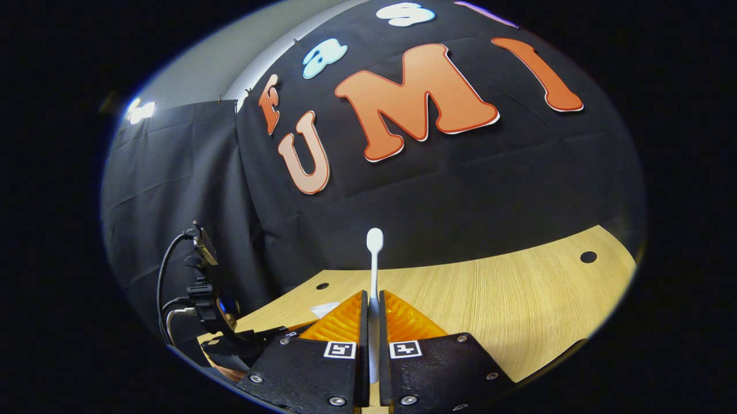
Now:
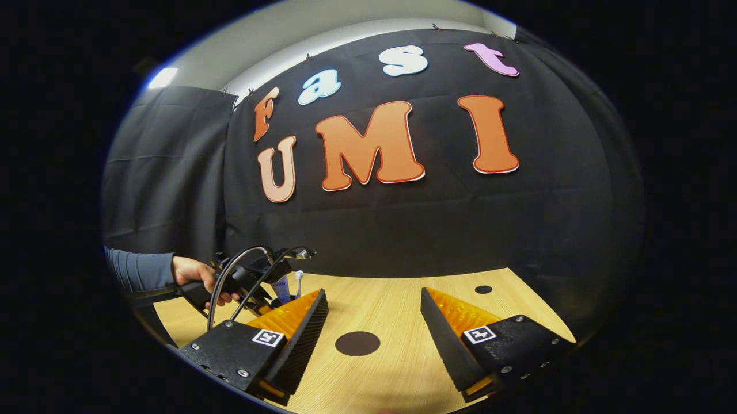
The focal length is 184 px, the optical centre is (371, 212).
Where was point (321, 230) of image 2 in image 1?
[379, 215]
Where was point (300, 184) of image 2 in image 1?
[336, 163]
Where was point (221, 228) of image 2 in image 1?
[259, 238]
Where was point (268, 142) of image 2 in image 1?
[284, 129]
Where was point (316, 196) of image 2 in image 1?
[360, 173]
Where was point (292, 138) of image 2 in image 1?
[310, 113]
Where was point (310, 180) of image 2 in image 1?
[347, 155]
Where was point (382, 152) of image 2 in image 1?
[434, 97]
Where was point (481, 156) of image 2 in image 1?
[549, 93]
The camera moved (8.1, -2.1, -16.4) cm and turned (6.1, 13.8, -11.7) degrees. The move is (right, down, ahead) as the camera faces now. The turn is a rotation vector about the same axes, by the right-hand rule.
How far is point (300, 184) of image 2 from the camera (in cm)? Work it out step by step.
In image 1: (336, 163)
Lens distortion: too large to triangulate
Depth ≈ 70.4 cm
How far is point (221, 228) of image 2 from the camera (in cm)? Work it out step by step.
In image 1: (259, 238)
Lens distortion: too large to triangulate
Depth ≈ 82.9 cm
